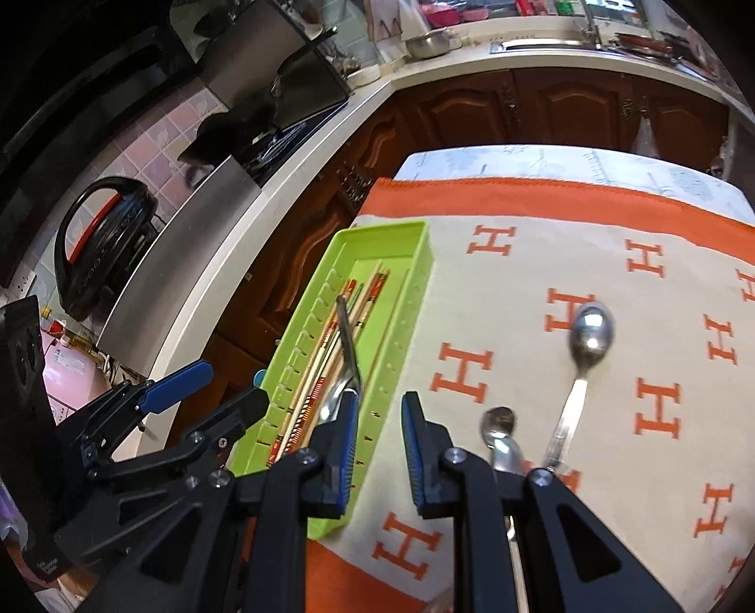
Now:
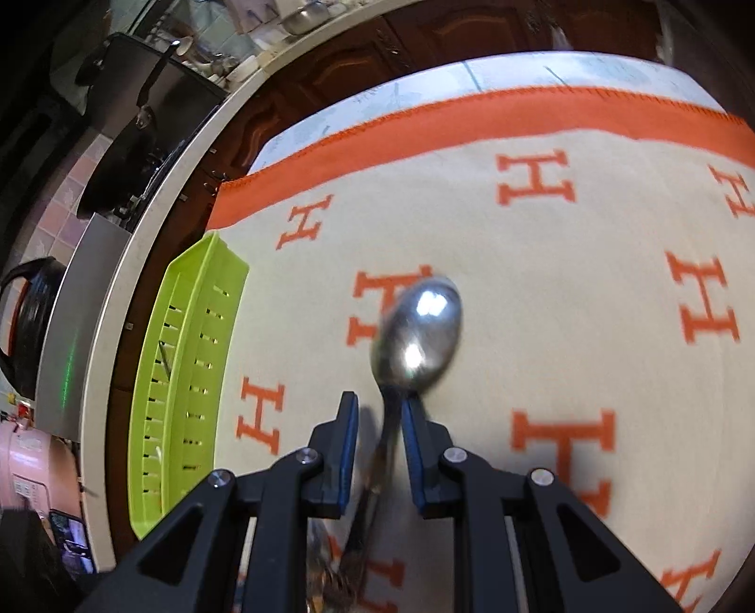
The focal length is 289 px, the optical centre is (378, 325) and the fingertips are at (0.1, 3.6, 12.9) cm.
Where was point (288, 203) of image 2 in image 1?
[470, 220]
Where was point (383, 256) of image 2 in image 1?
[564, 282]
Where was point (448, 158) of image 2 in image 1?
[596, 230]
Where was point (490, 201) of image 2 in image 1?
[623, 266]
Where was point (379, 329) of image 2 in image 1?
[569, 326]
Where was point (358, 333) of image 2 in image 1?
[553, 325]
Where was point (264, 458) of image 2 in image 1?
[468, 405]
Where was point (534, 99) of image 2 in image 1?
[645, 203]
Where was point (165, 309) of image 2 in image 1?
[327, 271]
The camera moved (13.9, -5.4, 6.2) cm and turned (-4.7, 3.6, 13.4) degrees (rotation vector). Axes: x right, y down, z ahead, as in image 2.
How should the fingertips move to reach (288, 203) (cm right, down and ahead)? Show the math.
In image 1: (470, 220)
Lens distortion: too large to triangulate
Depth by eye ~ 24.7 cm
Right of the camera ~ -8.5 cm
Down from the camera ~ -11.5 cm
Offset = (right, down, depth) - fingertips = (-8.5, -11.5, 24.7) - (0.1, 3.6, 12.9) = (-8.6, -15.1, 11.8) cm
Would the fingertips close on that exact spot? no
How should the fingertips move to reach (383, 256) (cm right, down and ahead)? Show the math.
In image 1: (564, 282)
Lens distortion: too large to triangulate
Depth by eye ~ 16.7 cm
Right of the camera = (x - centre x) * depth / focal length = (383 - 378) * 16.7 / 289 = 0.3 cm
Down from the camera = (y - centre y) * depth / focal length = (256 - 325) * 16.7 / 289 = -4.0 cm
Offset = (right, down, depth) - fingertips = (0.3, -4.0, 16.7) - (0.1, 3.6, 12.9) = (0.2, -7.6, 3.8) cm
Would the fingertips close on that exact spot? no
